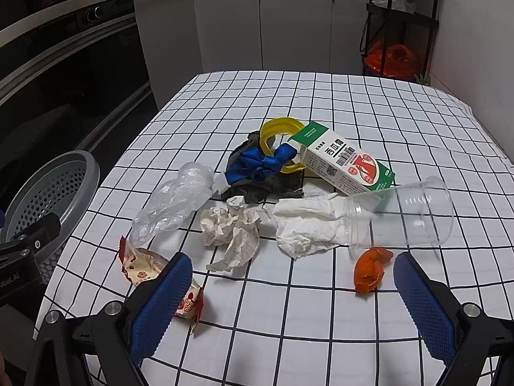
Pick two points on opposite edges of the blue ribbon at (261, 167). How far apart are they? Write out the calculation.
True size ≈ 3.4 cm
Edge pixels: (259, 147), (263, 180)
Apparent size = √((263 − 259)² + (180 − 147)²) = 33 px
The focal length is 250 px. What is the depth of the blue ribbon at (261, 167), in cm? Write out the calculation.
Depth = focal length × true size / apparent size = 250 × 3.4 / 33 = 25.8 cm
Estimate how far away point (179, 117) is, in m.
0.440
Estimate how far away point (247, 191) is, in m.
0.269
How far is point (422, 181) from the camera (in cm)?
29.1
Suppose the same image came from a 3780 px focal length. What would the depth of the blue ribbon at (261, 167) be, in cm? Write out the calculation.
Depth = focal length × true size / apparent size = 3780 × 3.4 / 33 = 389.5 cm
